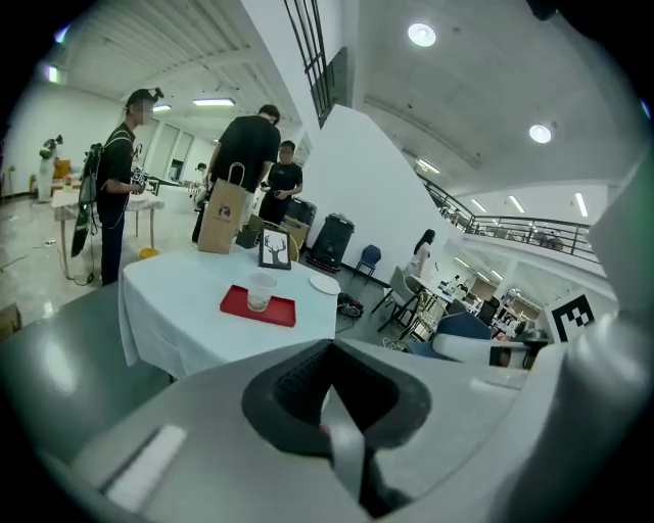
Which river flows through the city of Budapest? The Danube.
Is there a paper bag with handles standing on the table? Yes, there is.
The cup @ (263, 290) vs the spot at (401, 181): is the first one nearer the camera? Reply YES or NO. YES
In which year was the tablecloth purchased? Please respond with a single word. Unknown
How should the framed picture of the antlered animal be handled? Grip it gently by the edges of its frame and keep it upright, without pressing on the front.
